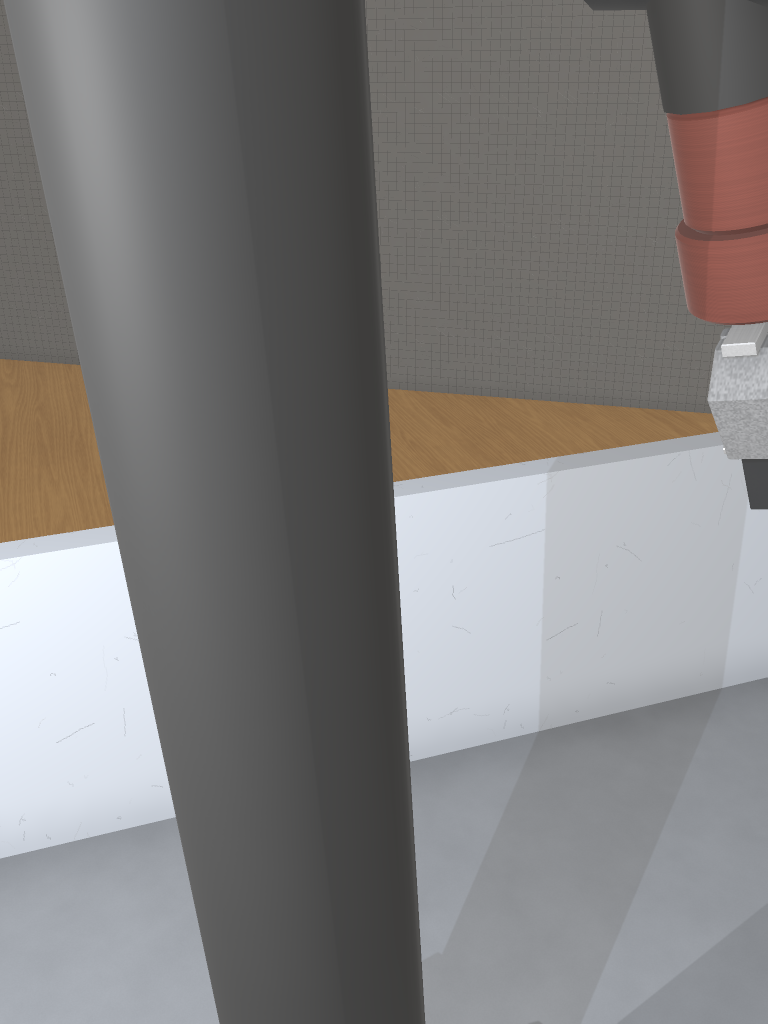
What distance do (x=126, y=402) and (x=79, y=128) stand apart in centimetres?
4.5

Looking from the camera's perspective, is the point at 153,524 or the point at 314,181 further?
the point at 153,524

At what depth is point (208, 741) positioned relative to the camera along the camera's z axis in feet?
0.70

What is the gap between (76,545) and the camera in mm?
543

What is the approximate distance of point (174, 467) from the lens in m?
0.18

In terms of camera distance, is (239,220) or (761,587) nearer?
(239,220)

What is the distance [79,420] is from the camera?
129.32 inches

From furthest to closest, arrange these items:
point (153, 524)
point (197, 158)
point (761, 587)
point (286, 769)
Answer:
point (761, 587), point (286, 769), point (153, 524), point (197, 158)

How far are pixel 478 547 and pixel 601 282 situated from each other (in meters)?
2.71

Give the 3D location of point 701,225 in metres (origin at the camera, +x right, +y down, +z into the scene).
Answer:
(0.133, -0.120, 0.429)

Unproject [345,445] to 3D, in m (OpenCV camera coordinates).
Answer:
(-0.007, -0.012, 0.188)

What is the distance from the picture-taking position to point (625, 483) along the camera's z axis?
640mm

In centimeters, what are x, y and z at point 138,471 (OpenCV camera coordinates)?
(-4.4, -0.7, 18.5)

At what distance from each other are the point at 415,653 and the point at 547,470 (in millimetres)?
140

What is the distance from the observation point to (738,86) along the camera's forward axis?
0.39m

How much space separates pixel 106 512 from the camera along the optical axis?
8.772ft

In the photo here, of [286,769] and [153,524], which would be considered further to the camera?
[286,769]

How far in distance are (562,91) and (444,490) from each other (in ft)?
8.83

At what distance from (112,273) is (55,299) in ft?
12.46

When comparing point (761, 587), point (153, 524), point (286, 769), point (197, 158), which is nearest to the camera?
point (197, 158)

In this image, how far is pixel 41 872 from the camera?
1.955ft

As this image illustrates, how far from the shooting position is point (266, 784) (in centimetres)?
21.6

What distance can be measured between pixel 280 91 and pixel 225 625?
0.10m
